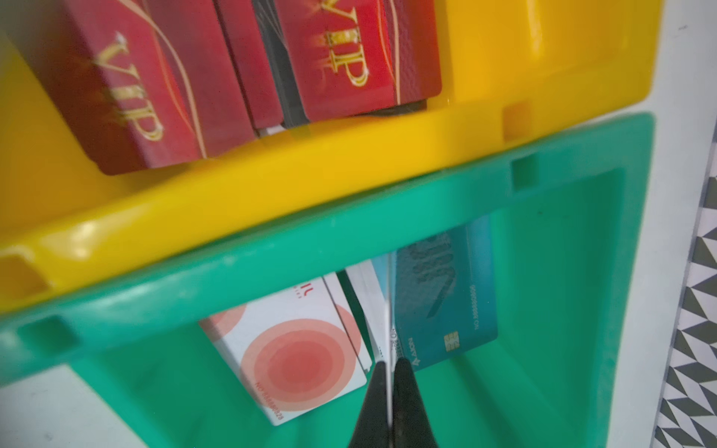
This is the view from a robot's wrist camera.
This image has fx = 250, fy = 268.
> At what distance from the camera does the surface at <223, 66> appear?
8.8 cm
> Find the distance between the surface at <260, 187> and the surface at <184, 29>.
8.2 cm
> Now determine: the surface at <232, 65> or the surface at <649, 391>, which is farther from the camera?
the surface at <649, 391>
